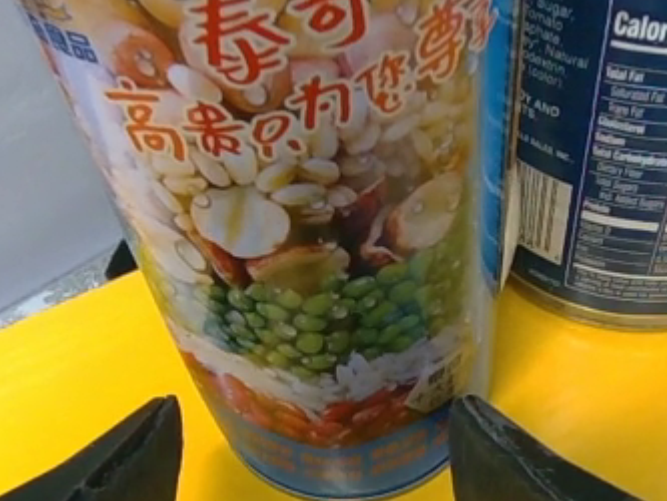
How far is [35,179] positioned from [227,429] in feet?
1.867

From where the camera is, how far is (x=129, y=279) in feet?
0.694

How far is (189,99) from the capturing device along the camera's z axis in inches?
3.29

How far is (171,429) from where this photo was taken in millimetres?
135

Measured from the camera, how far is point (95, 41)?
0.266 ft

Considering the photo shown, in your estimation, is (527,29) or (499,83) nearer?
(499,83)

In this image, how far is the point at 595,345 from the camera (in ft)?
0.596

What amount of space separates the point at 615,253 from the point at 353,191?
0.299 feet

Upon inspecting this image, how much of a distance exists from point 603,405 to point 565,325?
0.023m

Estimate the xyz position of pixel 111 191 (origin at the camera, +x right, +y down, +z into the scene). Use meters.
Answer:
(-0.031, -0.008, 0.109)

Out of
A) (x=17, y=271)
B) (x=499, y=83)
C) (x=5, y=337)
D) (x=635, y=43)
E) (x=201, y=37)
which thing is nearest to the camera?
(x=201, y=37)

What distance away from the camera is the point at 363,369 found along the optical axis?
4.82 inches

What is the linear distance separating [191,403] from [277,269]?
0.303 feet

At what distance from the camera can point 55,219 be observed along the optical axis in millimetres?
699

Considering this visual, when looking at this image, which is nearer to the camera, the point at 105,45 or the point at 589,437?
the point at 105,45

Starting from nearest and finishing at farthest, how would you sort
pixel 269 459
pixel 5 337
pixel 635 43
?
pixel 635 43, pixel 269 459, pixel 5 337

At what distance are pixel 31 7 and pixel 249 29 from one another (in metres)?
0.025

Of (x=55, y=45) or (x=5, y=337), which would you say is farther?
(x=5, y=337)

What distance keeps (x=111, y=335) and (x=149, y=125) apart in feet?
0.406

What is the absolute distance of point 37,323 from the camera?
0.674 ft

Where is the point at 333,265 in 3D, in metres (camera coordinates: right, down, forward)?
(0.000, 0.002, 0.104)

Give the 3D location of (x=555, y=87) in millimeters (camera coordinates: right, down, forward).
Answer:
(40, -29, 145)

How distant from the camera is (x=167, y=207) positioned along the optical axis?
99 mm
